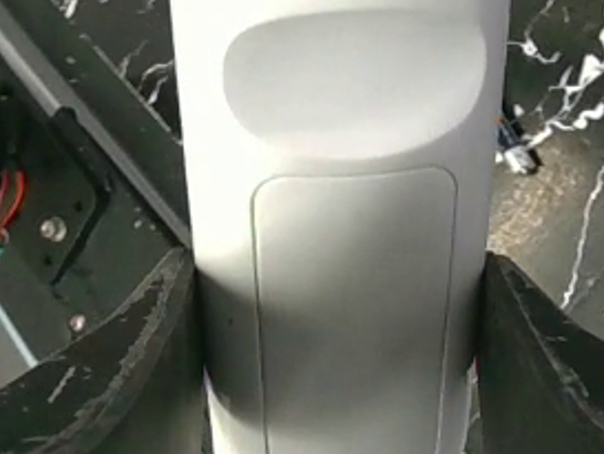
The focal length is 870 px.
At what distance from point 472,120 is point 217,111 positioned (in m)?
0.033

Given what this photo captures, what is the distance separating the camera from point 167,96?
0.465 meters

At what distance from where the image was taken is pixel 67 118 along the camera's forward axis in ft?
1.671

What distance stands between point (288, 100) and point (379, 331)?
0.124 ft

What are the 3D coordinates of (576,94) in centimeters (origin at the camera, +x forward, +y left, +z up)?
(33.0, -10.7, 5.2)

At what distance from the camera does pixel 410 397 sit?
0.437 ft

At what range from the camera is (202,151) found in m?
0.116

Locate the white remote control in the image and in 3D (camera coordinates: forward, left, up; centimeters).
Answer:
(341,67), at (10.5, -0.5, 1.9)

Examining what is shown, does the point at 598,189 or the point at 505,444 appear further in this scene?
the point at 598,189

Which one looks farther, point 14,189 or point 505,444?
point 14,189

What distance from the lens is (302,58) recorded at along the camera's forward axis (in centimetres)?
10.4

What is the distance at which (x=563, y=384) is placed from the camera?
0.089m

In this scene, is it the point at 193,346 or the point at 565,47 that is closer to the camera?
the point at 193,346

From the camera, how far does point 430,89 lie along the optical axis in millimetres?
107

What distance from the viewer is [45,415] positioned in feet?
0.273

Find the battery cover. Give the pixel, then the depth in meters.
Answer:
(352, 322), 0.125 meters

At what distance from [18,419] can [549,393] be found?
0.051 meters

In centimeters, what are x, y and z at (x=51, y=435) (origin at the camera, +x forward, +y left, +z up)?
(7.8, 2.2, -1.8)

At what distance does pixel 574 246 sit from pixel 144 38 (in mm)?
264
